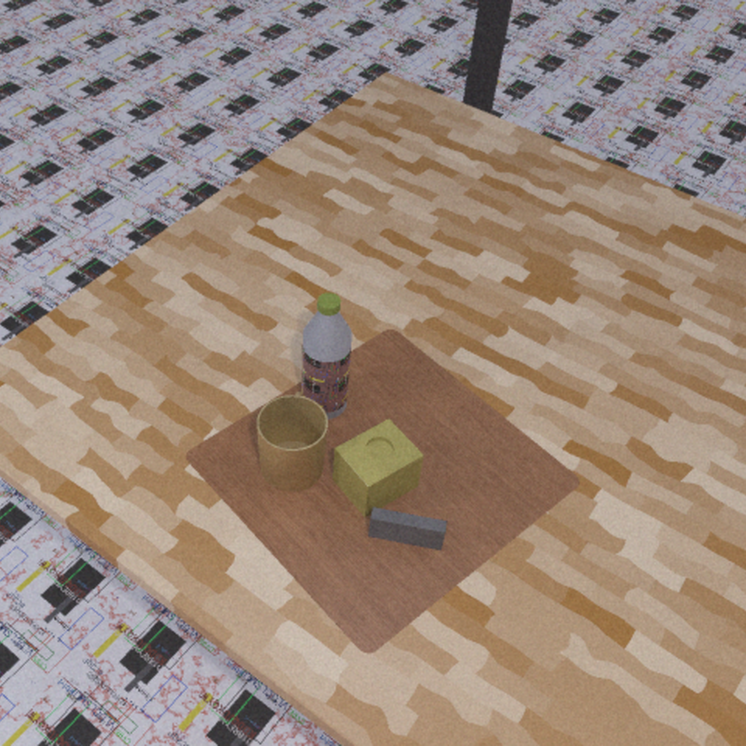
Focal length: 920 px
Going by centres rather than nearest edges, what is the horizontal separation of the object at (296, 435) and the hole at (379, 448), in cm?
12 cm

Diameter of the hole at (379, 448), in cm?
4 cm

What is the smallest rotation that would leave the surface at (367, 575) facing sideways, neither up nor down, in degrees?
90 degrees

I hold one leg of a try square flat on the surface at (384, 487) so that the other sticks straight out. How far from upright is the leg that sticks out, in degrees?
89 degrees

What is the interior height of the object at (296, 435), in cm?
9 cm

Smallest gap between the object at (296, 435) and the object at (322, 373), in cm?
2 cm

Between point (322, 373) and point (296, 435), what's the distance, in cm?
10 cm

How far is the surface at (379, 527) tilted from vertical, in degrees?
1 degree

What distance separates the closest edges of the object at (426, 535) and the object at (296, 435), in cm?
9 cm

